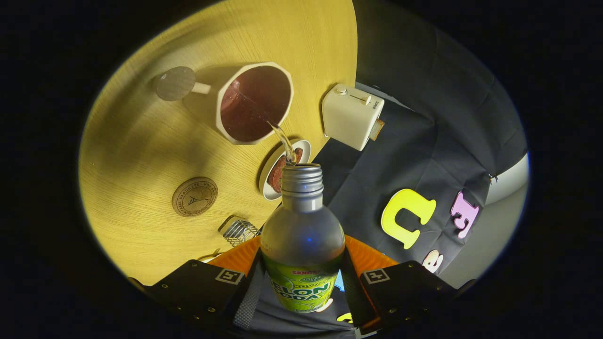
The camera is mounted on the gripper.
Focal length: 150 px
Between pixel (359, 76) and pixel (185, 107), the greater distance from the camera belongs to pixel (359, 76).
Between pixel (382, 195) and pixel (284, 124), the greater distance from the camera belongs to pixel (382, 195).
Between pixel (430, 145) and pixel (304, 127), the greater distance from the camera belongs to pixel (430, 145).
